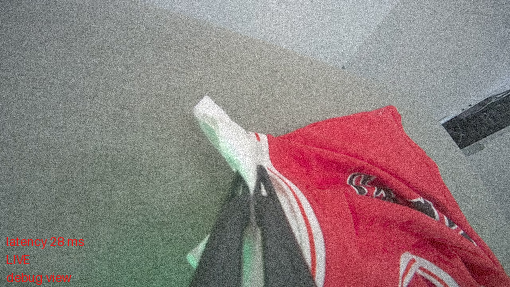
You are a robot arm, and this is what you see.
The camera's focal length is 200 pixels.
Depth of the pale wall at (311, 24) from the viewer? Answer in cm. 54.2 centimetres
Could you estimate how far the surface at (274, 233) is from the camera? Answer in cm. 6.6 centimetres
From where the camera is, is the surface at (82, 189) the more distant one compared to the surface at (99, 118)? no
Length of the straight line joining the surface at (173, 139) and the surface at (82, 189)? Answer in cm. 6.4 centimetres
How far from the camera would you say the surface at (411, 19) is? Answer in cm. 59.6 centimetres
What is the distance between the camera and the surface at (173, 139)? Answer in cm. 15.2 centimetres
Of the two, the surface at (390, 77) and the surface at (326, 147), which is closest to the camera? the surface at (326, 147)
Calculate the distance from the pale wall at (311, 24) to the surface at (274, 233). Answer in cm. 63.0 centimetres
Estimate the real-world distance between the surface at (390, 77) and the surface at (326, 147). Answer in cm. 83.6 centimetres
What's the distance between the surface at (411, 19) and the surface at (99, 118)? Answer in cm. 85.8 centimetres
